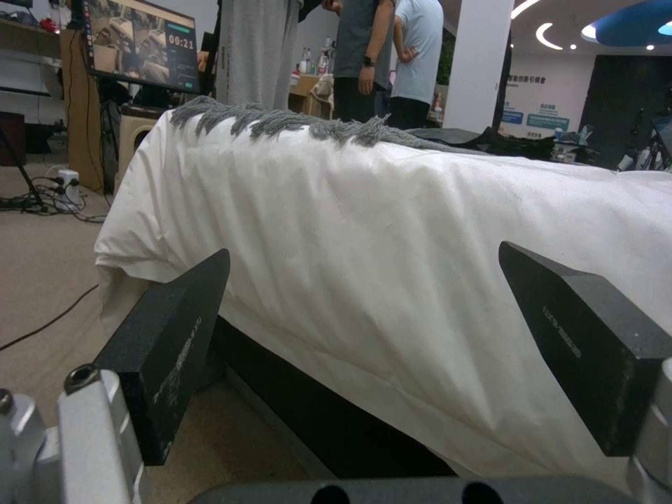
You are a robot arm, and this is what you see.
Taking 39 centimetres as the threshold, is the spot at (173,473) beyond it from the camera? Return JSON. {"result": true}
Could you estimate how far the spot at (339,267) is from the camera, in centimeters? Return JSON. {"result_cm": 33}
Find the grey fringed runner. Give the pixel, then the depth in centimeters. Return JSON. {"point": [280, 122], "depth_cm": 43}
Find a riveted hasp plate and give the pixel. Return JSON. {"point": null}
